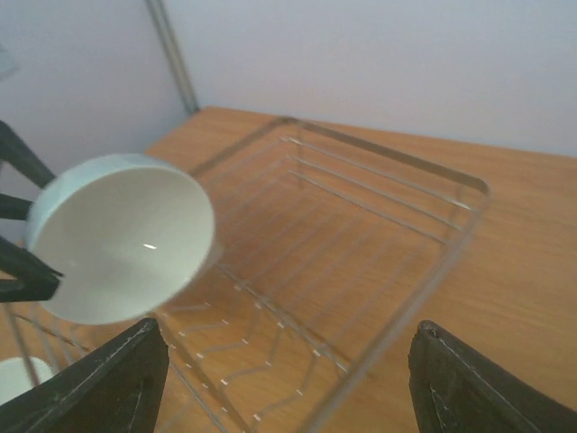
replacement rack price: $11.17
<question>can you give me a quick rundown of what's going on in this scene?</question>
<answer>a wire rack sits on a brown wooden surface with a pale wall behind it. black gripper fingers on the left hold a round whitish dish by the rack, and two more dark fingers poke in from the bottom edge.</answer>
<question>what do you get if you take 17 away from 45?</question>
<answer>that's 28</answer>
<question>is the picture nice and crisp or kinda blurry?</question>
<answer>it's kinda soft and blurry overall.</answer>
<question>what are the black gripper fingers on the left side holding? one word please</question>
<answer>dish</answer>
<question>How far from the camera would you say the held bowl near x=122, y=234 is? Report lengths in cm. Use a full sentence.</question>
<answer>The distance from the camera to the held bowl near x=122, y=234 is 22.9 centimeters.</answer>
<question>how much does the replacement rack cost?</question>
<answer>the replacement rack costs $11.17.</answer>
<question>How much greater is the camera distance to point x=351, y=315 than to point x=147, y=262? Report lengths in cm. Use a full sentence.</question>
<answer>The range offset of point x=351, y=315 beyond point x=147, y=262 is 13.7 centimeters.</answer>
